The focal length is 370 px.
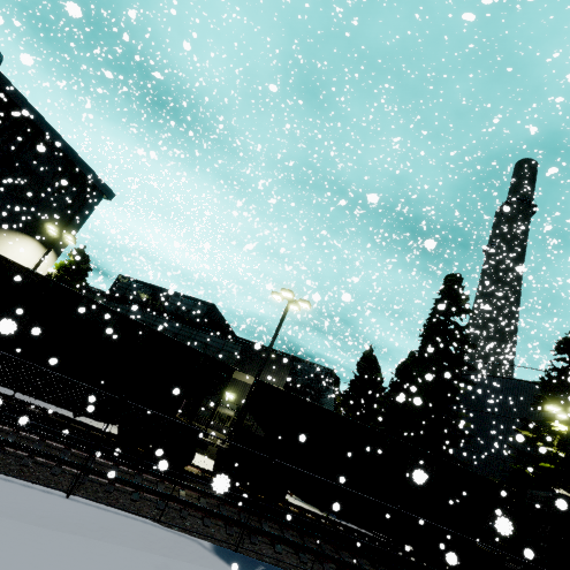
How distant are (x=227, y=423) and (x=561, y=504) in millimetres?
21598

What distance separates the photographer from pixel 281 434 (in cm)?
1509

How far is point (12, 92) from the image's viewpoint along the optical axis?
24923 millimetres

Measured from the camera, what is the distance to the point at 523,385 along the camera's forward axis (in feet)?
90.4

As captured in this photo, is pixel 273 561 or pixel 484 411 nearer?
pixel 273 561

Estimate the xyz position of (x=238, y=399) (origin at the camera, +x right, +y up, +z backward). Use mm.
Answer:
(-2938, -7555, -24579)

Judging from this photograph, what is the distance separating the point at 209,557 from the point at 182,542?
2.29 ft

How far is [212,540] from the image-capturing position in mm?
9033

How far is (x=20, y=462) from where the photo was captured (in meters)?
8.74

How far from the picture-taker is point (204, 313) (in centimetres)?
3192

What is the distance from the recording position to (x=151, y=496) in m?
9.69

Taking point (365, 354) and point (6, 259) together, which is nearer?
point (6, 259)

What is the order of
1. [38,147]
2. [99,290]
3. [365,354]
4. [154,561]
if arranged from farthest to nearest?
[99,290] > [365,354] > [38,147] > [154,561]

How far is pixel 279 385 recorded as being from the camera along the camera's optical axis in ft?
79.9

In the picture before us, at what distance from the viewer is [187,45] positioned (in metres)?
6.60

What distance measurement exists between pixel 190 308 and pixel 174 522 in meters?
24.5

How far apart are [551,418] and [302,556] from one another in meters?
19.2

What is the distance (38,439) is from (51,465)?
1835 mm

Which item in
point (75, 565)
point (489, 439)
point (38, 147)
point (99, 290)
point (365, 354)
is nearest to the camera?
point (75, 565)

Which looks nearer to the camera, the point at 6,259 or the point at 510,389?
the point at 6,259

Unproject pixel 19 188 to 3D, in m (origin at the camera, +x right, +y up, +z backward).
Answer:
(-19.01, 6.93, -27.80)

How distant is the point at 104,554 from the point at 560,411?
24.0 meters

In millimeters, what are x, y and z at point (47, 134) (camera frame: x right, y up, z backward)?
(-16364, 10457, -26704)
